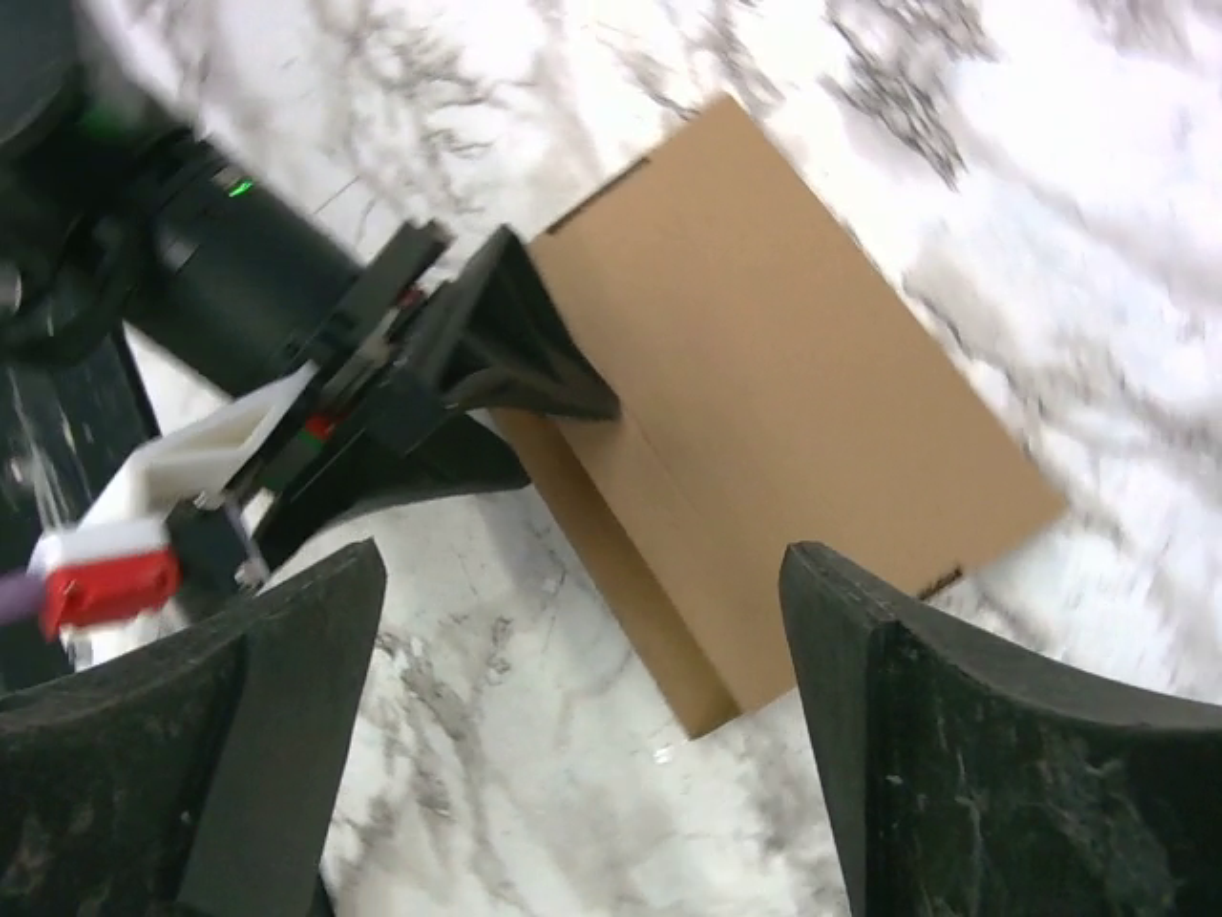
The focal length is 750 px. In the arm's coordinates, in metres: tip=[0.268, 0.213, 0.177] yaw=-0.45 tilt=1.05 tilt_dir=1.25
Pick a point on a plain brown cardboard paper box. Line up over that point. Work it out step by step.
Plain brown cardboard paper box: pixel (795, 411)
Where the gripper would land: (668, 565)
Gap right in the image ≈ 0.048 m
Gap up in the image ≈ 0.054 m
Image right, in the arm's axes = (cos(yaw), sin(yaw)) = (cos(-0.45), sin(-0.45)) = (0.900, -0.435)
Image up, in the arm's axes = (-sin(yaw), cos(yaw)) = (0.435, 0.900)
Move = gap right * image right + gap up * image up = 0.048 * (0.900, -0.435) + 0.054 * (0.435, 0.900) = (0.067, 0.028) m
New position = tip + move = (0.268, 0.213) + (0.067, 0.028) = (0.335, 0.241) m
Length of the move = sqrt(0.067^2 + 0.028^2) = 0.073 m
Lined up before the move (within 0.02 m)? 0.073 >= 0.02, so no
